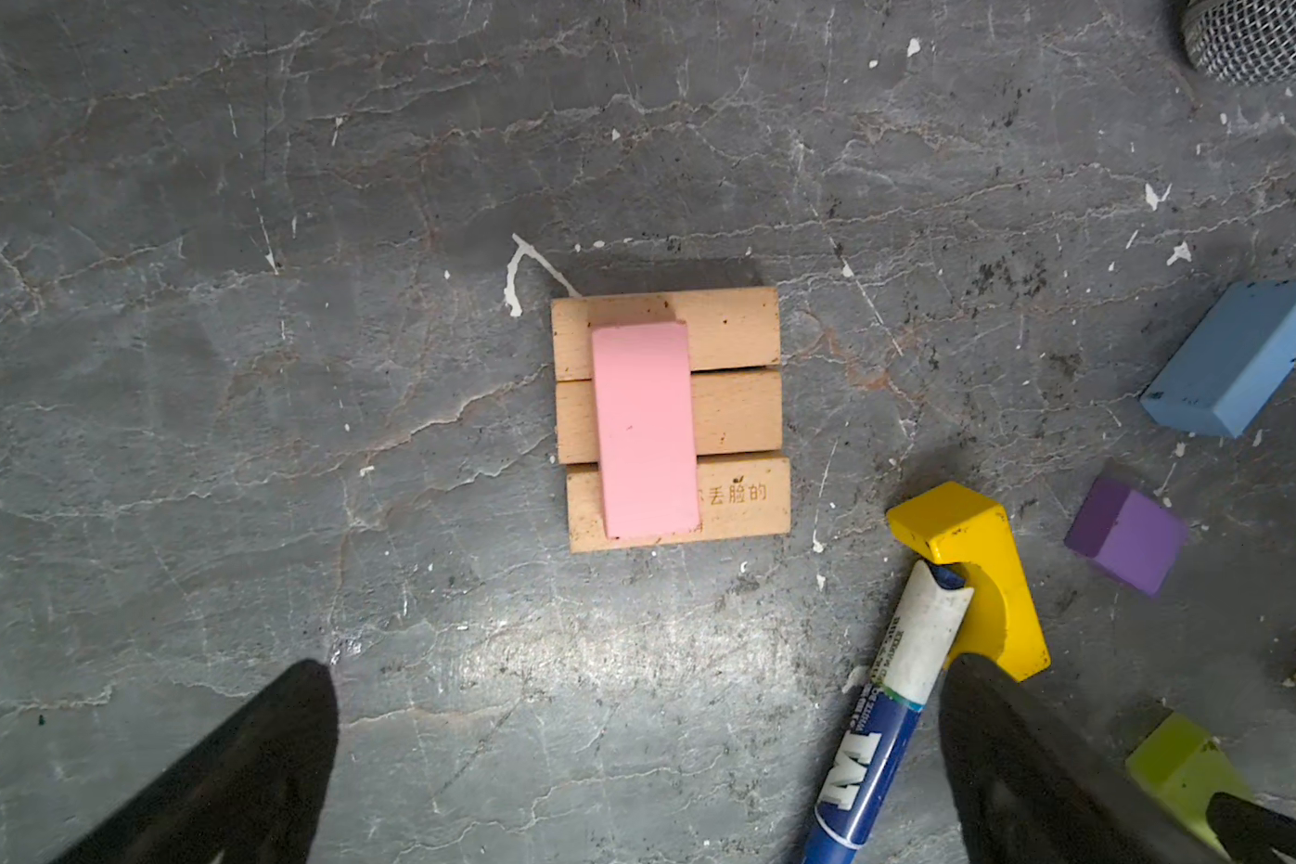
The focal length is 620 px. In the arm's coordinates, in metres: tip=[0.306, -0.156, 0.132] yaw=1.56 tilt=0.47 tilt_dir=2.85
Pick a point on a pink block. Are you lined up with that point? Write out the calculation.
Pink block: at (643, 432)
Going straight down, the gripper lands at: (585, 511)
Gap right in the image ~ 0.017 m
Gap up in the image ~ 0.026 m
Image right, in the arm's axes = (cos(yaw), sin(yaw)) = (cos(1.56), sin(1.56)) = (0.011, 1.000)
Image up, in the arm's axes = (-sin(yaw), cos(yaw)) = (-1.000, 0.011)
Move = gap right * image right + gap up * image up = 0.017 * (0.011, 1.000) + 0.026 * (-1.000, 0.011) = (-0.026, 0.017) m
Target = tip + move = (0.306, -0.156) + (-0.026, 0.017) = (0.280, -0.139) m
Distance to move = sqrt((-0.026)**2 + 0.017**2) = 0.031 m
Lined up (within 0.02 m)? 0.031 >= 0.02, so no
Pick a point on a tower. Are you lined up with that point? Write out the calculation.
Tower: at (736, 405)
Going straight down, the gripper lands at: (585, 511)
Gap right in the image ~ 0.050 m
Gap up in the image ~ 0.032 m
Image right, in the arm's axes = (cos(yaw), sin(yaw)) = (cos(1.56), sin(1.56)) = (0.011, 1.000)
Image up, in the arm's axes = (-sin(yaw), cos(yaw)) = (-1.000, 0.011)
Move = gap right * image right + gap up * image up = 0.050 * (0.011, 1.000) + 0.032 * (-1.000, 0.011) = (-0.031, 0.050) m
Target = tip + move = (0.306, -0.156) + (-0.031, 0.050) = (0.275, -0.106) m
Distance to move = sqrt((-0.031)**2 + 0.050**2) = 0.059 m
Lined up (within 0.02 m)? 0.059 >= 0.02, so no
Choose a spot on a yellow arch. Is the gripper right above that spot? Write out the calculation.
Yellow arch: at (977, 572)
Going straight down, the gripper lands at: (585, 511)
Gap right in the image ~ 0.133 m
Gap up in the image ~ -0.023 m
Image right, in the arm's axes = (cos(yaw), sin(yaw)) = (cos(1.56), sin(1.56)) = (0.011, 1.000)
Image up, in the arm's axes = (-sin(yaw), cos(yaw)) = (-1.000, 0.011)
Move = gap right * image right + gap up * image up = 0.133 * (0.011, 1.000) + (-0.023) * (-1.000, 0.011) = (0.024, 0.133) m
Target = tip + move = (0.306, -0.156) + (0.024, 0.133) = (0.330, -0.023) m
Distance to move = sqrt(0.024**2 + 0.133**2) = 0.135 m
Lined up (within 0.02 m)? 0.135 >= 0.02, so no
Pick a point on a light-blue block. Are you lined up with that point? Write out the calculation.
Light-blue block: at (1241, 354)
Going straight down, the gripper lands at: (585, 511)
Gap right in the image ~ 0.234 m
Gap up in the image ~ 0.046 m
Image right, in the arm's axes = (cos(yaw), sin(yaw)) = (cos(1.56), sin(1.56)) = (0.011, 1.000)
Image up, in the arm's axes = (-sin(yaw), cos(yaw)) = (-1.000, 0.011)
Move = gap right * image right + gap up * image up = 0.234 * (0.011, 1.000) + 0.046 * (-1.000, 0.011) = (-0.043, 0.235) m
Target = tip + move = (0.306, -0.156) + (-0.043, 0.235) = (0.263, 0.079) m
Distance to move = sqrt((-0.043)**2 + 0.235**2) = 0.239 m
Lined up (within 0.02 m)? 0.239 >= 0.02, so no
